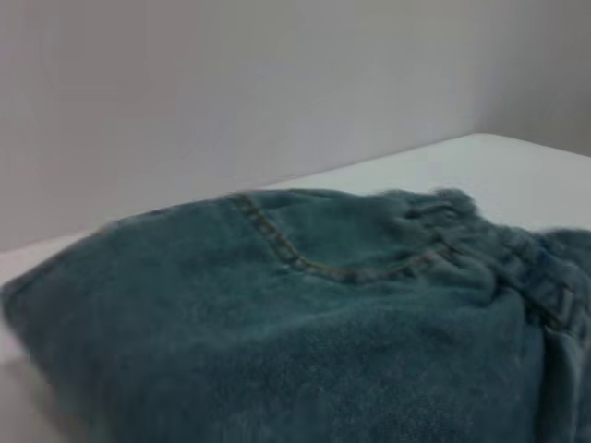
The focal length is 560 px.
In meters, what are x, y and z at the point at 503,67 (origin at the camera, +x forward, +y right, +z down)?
(0.758, 0.286, -0.211)

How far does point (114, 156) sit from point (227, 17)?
140 mm

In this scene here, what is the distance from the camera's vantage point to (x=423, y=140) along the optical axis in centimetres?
69.1

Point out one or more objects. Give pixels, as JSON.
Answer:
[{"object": "shorts", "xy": [545, 277]}]

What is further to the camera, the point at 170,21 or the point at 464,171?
the point at 464,171

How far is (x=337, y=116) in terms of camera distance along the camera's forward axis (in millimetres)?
569

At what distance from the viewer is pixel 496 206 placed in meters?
0.508

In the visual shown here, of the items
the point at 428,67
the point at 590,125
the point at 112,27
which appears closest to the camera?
the point at 112,27

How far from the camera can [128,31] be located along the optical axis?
39.0cm

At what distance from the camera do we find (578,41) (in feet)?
2.920

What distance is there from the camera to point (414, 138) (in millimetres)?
676

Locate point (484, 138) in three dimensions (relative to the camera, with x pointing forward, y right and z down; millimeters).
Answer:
(725, 249, -111)

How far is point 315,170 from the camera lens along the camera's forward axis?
574mm

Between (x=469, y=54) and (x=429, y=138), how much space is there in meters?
0.110

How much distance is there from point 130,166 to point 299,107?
176 mm

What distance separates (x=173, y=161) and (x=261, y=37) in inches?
5.04

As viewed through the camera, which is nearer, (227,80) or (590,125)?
(227,80)

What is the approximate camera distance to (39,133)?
379 millimetres
